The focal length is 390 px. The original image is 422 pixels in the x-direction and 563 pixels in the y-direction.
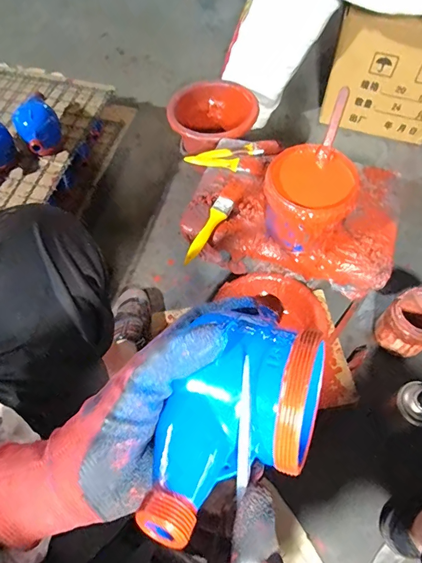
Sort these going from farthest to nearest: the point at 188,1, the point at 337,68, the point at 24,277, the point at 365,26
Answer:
the point at 188,1 > the point at 337,68 > the point at 365,26 > the point at 24,277

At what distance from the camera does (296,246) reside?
0.662 metres

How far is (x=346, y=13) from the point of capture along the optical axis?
856mm

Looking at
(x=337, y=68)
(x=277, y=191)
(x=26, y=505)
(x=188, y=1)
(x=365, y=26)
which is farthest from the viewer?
(x=188, y=1)

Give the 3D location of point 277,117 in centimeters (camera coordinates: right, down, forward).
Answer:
(19.8, -48.5, 114.0)

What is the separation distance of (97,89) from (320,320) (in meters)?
0.732

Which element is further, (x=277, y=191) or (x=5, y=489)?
(x=277, y=191)

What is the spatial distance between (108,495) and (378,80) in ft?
3.500

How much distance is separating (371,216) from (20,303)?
24.09 inches

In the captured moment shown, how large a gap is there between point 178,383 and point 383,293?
75.0 centimetres

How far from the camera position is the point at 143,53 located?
4.452 feet

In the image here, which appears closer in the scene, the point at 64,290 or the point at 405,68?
the point at 64,290

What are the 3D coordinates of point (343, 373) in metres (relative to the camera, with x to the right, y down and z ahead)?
(0.255, 0.177, 0.743)

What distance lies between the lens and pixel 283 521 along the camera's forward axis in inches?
25.26

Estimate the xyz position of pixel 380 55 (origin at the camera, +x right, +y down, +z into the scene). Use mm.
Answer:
(393, -525, 896)

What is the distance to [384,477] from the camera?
67.0 cm

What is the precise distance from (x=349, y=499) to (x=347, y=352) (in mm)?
262

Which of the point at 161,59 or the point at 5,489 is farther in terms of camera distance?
the point at 161,59

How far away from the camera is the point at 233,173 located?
777mm

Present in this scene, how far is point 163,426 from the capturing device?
0.198 meters

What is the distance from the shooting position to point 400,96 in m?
0.960

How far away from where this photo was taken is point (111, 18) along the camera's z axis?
1286 millimetres

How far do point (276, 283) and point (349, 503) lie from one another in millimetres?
408
